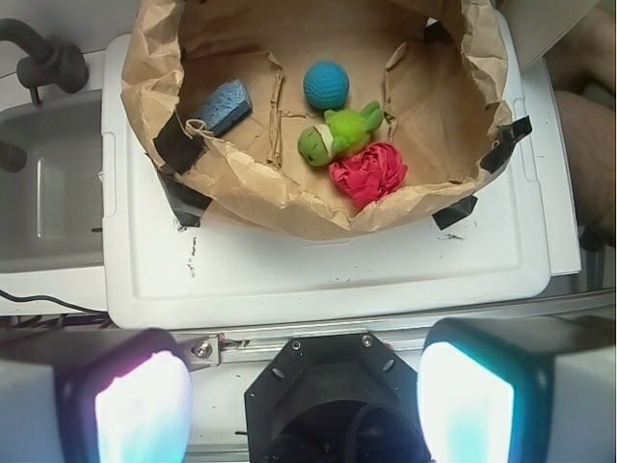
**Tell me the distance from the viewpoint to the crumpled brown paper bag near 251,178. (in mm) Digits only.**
170

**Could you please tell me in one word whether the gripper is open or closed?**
Open.

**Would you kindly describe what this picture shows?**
A gripper is positioned near an open brown paper bag holding a few small colourful items, set on a white plastic surface beside a grey sink.

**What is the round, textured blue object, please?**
It appears to be a small ball with a textured surface.

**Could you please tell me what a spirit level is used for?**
A spirit level is used to check whether a surface is perfectly horizontal or vertical.

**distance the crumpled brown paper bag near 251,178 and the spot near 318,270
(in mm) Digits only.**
137

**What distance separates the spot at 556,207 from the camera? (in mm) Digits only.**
284

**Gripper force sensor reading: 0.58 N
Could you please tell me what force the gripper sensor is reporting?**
The gripper force sensor is reporting 0.58 N.

